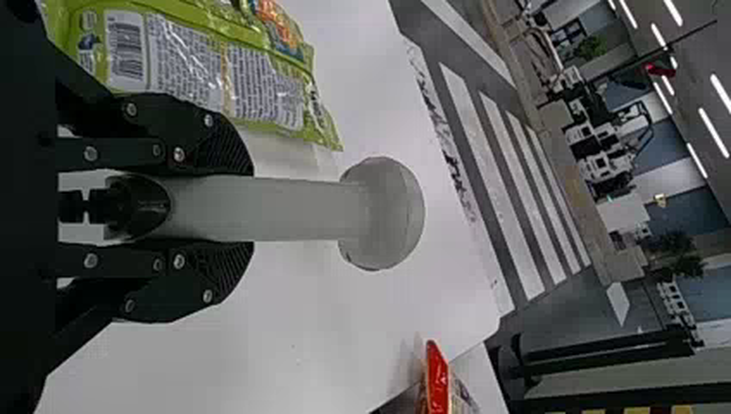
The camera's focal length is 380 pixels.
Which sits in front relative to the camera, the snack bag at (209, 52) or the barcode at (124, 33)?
the barcode
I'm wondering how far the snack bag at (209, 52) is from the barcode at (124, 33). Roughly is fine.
5cm
